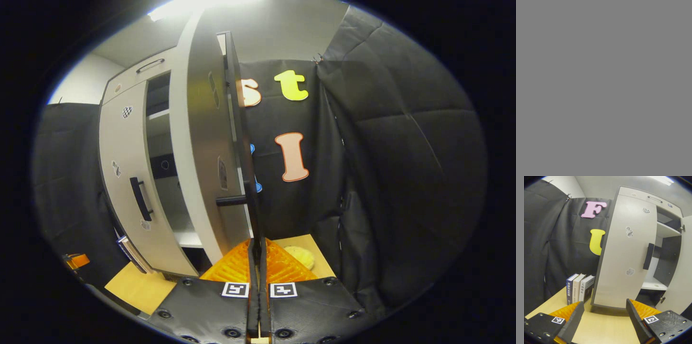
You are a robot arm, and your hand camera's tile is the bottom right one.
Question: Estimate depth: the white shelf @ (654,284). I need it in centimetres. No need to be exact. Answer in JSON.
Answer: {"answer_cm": 53}

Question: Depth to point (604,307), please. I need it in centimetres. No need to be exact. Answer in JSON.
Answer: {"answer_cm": 48}

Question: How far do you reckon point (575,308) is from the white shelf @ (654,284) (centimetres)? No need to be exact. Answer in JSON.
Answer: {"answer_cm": 61}

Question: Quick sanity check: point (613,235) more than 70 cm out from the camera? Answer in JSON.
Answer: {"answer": false}

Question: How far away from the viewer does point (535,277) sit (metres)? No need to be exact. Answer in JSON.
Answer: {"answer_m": 0.62}

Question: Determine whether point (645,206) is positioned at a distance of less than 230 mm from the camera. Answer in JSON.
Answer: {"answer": false}

